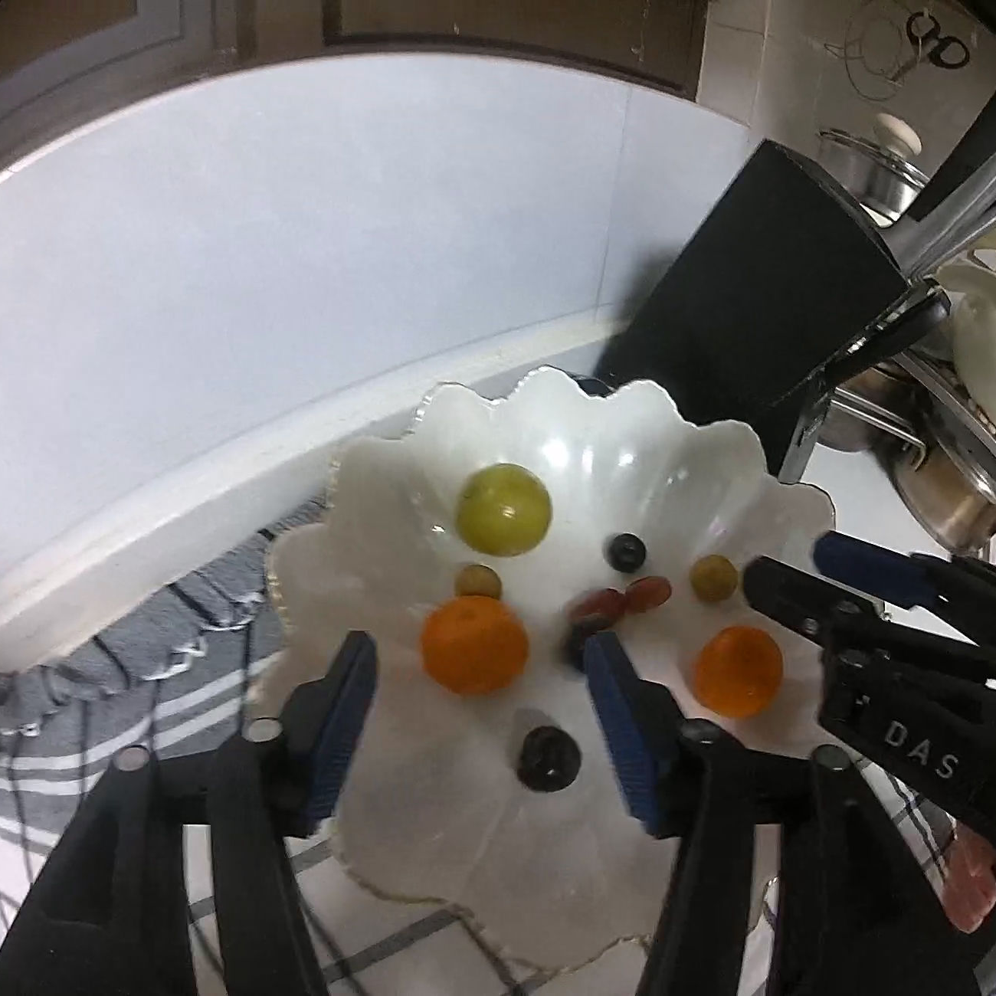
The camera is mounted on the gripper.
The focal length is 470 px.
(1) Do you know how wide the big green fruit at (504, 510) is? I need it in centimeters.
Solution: roughly 4.9 cm
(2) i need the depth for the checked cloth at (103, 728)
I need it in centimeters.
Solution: I'd estimate 17.9 cm.
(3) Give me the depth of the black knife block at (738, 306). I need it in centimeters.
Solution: Depth: 21.8 cm.
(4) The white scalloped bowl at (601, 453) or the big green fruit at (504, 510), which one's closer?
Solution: That's the big green fruit.
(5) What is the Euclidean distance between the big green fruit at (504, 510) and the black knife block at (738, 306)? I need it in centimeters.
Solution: approx 17.8 cm
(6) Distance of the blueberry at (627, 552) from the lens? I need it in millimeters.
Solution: Estimated at 247 mm.
